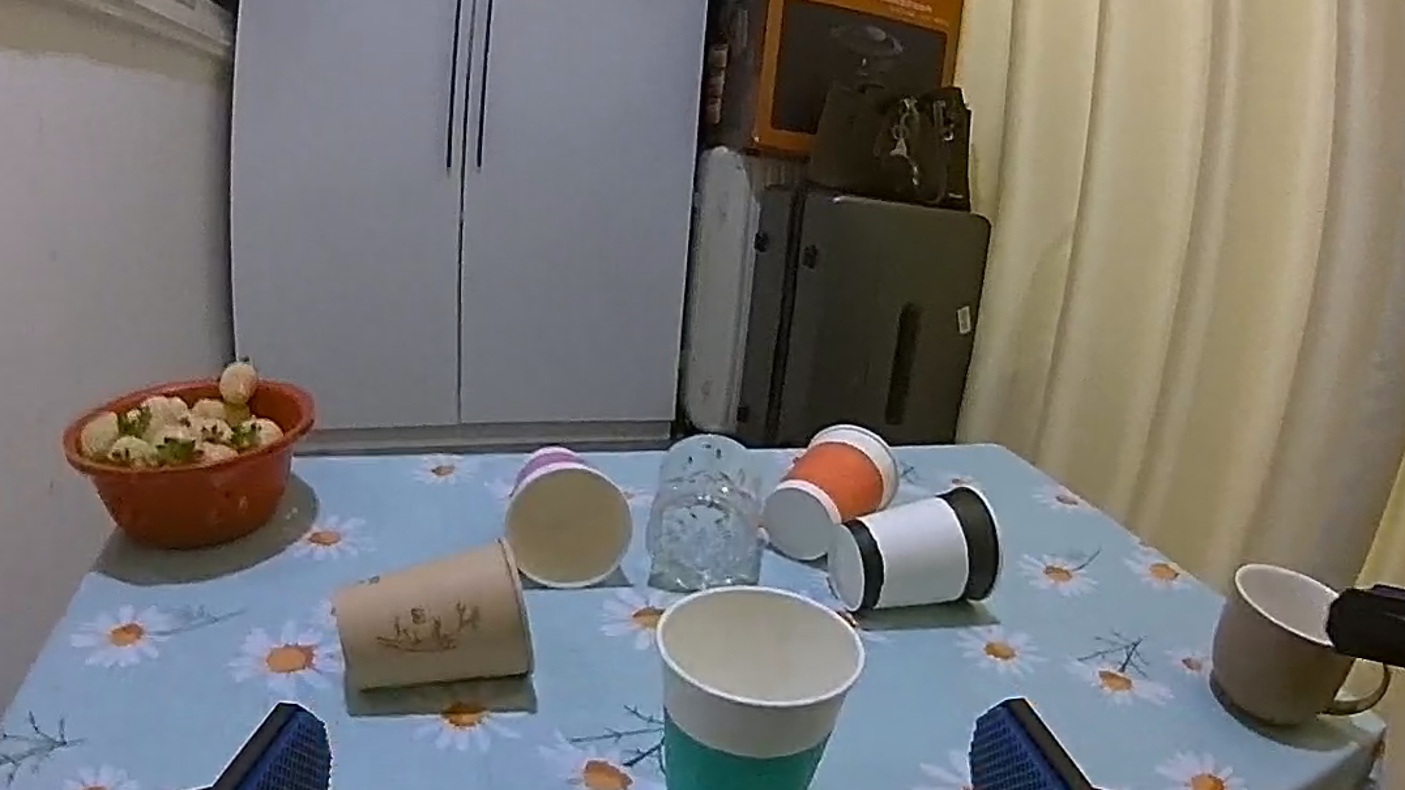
[request] Turn the picture a quarter turn clockwise: would the black-and-white cup at (917, 551) be above or below the beige mug?
[reply] Above.
[request] If the image were cropped to keep only x < width / 2, would the beige mug be cut out?
[reply] Yes.
[request] If the wrist camera were rolled a half turn about its viewing axis before the shot, which side of the brown paper cup at (434, 633) would the black-and-white cup at (917, 551) appear on, right or left?
[reply] Left.
[request] Which half of the picture would contain the brown paper cup at (434, 633), right or left, after a flip that keeps the left and right edges where they are?
[reply] Left.
[request] From the camera's view, to catch the orange cup at (829, 490) before it topples sideways into the pink-bottomed cup at (571, 516), put the support on its right or left side?
[reply] Left.
